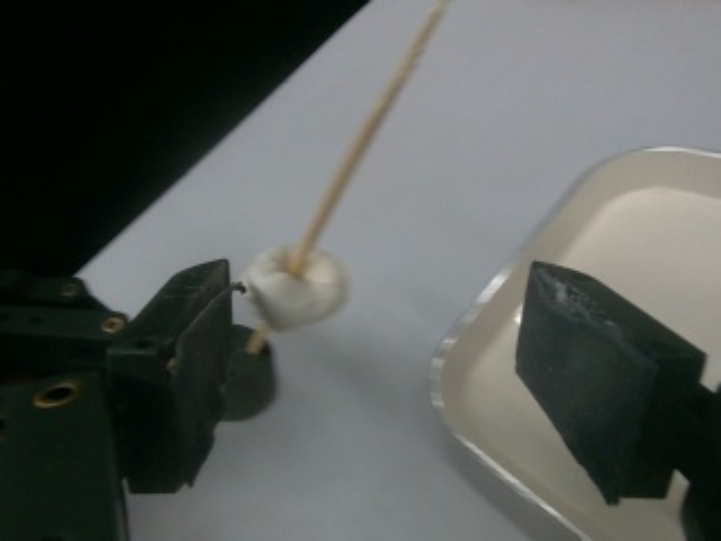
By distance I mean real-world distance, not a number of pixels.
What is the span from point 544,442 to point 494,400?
2.3cm

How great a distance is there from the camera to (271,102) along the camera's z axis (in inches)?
17.05

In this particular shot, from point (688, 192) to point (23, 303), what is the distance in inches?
9.90

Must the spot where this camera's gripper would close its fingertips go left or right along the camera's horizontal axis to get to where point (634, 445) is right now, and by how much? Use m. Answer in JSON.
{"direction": "right", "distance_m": 0.037}

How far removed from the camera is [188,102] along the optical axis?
46.9 cm

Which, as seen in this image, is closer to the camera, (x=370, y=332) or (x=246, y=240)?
(x=370, y=332)

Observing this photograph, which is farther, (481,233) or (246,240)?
(246,240)

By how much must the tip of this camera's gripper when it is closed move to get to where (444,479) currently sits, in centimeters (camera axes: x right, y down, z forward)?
(3.0, 7.2, 7.4)

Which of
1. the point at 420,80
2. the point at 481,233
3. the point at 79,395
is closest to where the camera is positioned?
the point at 79,395

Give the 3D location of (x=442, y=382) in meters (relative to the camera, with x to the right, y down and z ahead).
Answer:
(0.031, 0.043, 0.192)

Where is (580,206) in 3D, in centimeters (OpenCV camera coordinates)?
(9.5, -2.8, 21.8)

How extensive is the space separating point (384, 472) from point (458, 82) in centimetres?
25.3

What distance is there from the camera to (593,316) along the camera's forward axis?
0.079 m

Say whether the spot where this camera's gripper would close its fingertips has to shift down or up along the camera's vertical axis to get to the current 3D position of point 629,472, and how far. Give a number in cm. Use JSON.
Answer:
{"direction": "down", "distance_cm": 2.2}

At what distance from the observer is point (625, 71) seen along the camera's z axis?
0.900 ft

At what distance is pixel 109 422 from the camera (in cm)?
5.9

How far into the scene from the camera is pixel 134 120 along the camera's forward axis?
1.469 ft

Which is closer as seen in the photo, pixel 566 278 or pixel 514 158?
pixel 566 278

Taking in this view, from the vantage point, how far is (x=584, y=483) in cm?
16.7

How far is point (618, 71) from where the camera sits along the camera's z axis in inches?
10.88

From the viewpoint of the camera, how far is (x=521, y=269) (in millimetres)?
210

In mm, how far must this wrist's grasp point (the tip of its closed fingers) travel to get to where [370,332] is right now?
130

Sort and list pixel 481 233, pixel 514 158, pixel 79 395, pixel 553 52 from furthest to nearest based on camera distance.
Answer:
pixel 553 52
pixel 514 158
pixel 481 233
pixel 79 395

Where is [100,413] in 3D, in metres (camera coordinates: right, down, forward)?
(-0.033, 0.018, 0.059)

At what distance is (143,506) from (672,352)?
0.810 feet

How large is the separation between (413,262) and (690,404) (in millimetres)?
190

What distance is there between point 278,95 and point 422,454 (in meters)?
0.346
